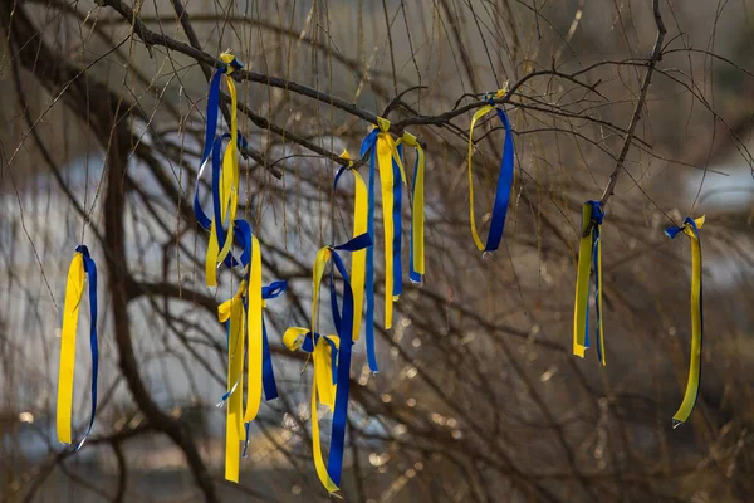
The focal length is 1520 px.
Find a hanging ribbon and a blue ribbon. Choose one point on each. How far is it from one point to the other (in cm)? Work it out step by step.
Hanging ribbon: pixel (255, 350), depth ~ 229.1 cm
Blue ribbon: pixel (342, 356), depth ~ 237.2 cm
Gap in the image plane ~ 12.9 cm
Depth gap = 237.2 - 229.1 = 8.1 cm
Distance = sqrt(gap in the image plane**2 + depth gap**2) = sqrt(12.9**2 + 8.1**2) = 15.2 cm
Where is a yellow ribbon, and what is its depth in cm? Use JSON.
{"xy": [225, 184], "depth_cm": 234.5}
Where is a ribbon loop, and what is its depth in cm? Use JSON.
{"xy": [502, 179], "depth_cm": 236.9}
